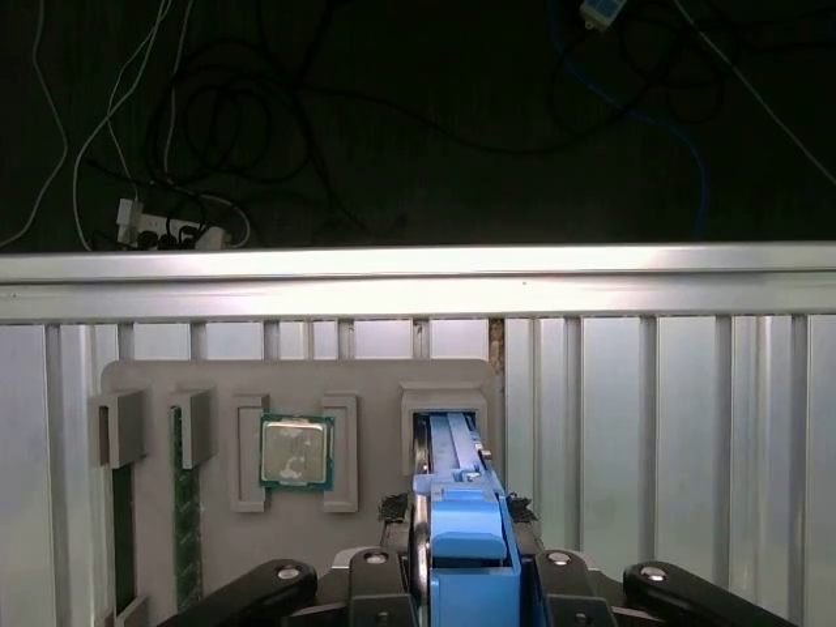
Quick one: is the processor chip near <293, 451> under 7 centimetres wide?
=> Yep
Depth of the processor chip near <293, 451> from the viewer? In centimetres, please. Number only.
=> 25.4
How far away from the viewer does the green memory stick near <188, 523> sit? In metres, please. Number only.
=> 0.256
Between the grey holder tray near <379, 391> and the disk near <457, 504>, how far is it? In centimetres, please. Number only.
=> 14.0
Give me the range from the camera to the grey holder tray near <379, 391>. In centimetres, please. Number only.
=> 26.5
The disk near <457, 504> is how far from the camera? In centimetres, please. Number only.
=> 12.8
